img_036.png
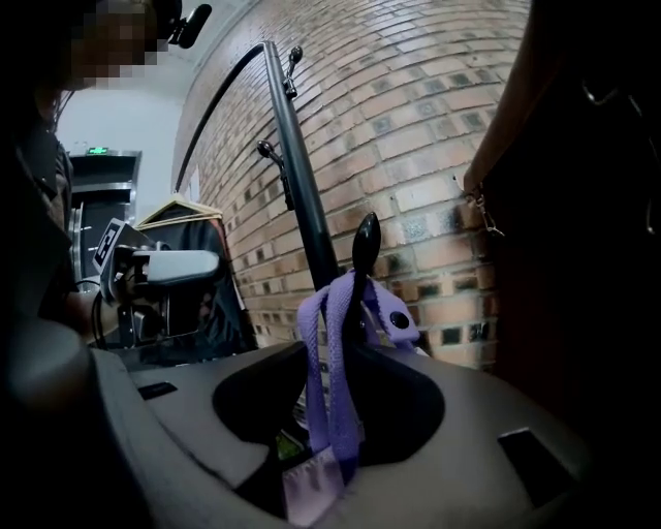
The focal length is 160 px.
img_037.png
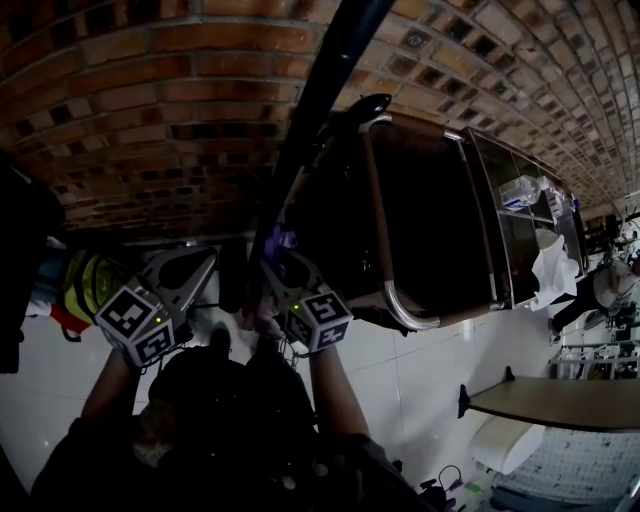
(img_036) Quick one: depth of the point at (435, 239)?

Approximately 27.4 cm.

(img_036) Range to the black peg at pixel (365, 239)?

It's roughly 11.3 cm from the lens.

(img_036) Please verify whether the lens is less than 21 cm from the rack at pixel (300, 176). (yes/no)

Yes.

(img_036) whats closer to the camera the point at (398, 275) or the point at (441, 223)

The point at (441, 223) is closer to the camera.

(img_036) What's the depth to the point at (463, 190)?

I'd say 23.0 cm.

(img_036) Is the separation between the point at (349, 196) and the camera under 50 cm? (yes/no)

Yes.

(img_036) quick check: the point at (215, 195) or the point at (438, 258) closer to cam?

The point at (438, 258) is in front.

